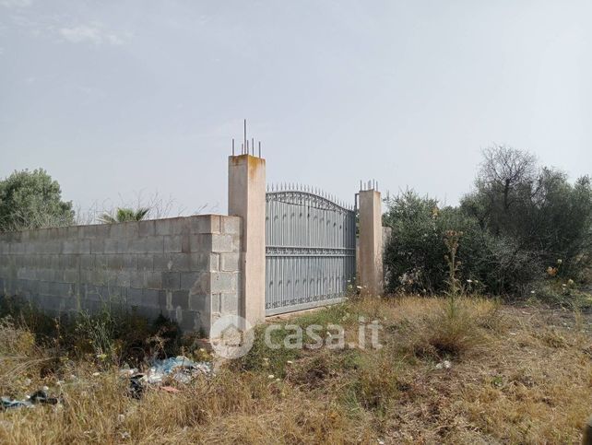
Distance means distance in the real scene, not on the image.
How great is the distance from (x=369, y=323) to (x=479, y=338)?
1.58 m

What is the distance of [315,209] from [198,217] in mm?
2897

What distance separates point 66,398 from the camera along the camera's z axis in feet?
13.3

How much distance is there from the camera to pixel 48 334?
286 inches

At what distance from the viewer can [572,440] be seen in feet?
11.9

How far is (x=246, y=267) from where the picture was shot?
6.54 meters

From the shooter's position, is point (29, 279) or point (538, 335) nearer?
point (538, 335)

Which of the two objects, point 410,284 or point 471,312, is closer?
point 471,312

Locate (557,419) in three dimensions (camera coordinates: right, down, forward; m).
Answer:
(2.06, 1.55, 3.89)

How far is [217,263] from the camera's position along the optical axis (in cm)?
616

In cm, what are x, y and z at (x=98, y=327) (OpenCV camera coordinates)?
(-229, 121, 571)

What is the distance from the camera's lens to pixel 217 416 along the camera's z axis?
4074 mm

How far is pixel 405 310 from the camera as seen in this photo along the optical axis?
731 centimetres

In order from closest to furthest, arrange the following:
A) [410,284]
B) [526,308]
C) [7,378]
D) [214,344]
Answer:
[7,378] < [214,344] < [526,308] < [410,284]

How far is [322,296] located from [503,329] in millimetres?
3210

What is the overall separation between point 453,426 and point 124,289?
5.00 metres

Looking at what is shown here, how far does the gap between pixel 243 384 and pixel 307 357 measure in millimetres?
1127

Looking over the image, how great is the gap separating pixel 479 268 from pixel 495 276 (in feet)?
1.15

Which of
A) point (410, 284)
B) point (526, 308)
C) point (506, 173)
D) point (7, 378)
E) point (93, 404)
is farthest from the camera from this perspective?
point (506, 173)

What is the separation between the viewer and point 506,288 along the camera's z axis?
983 cm

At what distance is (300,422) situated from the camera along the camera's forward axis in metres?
4.01

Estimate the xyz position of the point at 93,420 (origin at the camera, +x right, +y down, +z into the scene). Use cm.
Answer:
(-154, 151, 378)

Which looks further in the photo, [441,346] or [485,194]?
[485,194]
